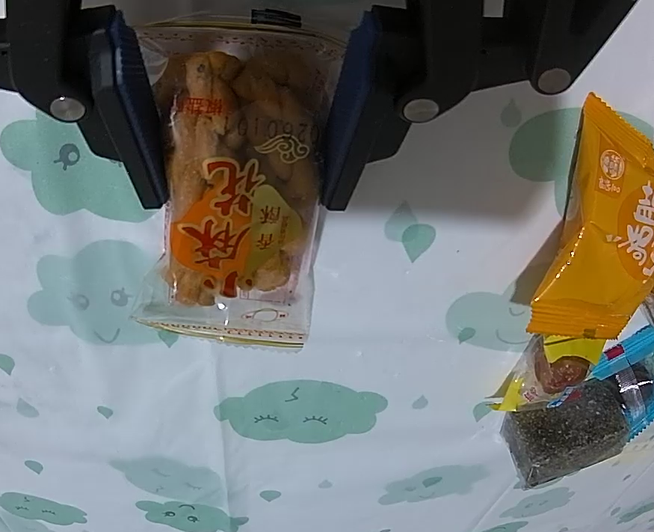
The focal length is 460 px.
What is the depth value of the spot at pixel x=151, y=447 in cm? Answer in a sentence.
From the lens, the spot at pixel x=151, y=447 is about 19 centimeters away.

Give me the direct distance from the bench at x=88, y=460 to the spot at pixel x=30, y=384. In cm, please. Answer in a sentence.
The bench at x=88, y=460 and the spot at pixel x=30, y=384 are 6 centimeters apart.

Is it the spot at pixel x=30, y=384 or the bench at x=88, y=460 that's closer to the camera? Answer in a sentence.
From the camera's viewpoint, the closer of the spot at pixel x=30, y=384 and the bench at x=88, y=460 is the spot at pixel x=30, y=384.

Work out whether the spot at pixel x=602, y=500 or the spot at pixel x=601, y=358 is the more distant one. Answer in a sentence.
Out of the spot at pixel x=602, y=500 and the spot at pixel x=601, y=358, the one further from the camera is the spot at pixel x=602, y=500.

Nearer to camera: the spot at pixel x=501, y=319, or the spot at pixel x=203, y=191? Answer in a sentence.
Weighing the spot at pixel x=501, y=319 against the spot at pixel x=203, y=191 for camera distance, the nearer is the spot at pixel x=203, y=191.

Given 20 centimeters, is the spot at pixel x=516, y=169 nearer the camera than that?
yes

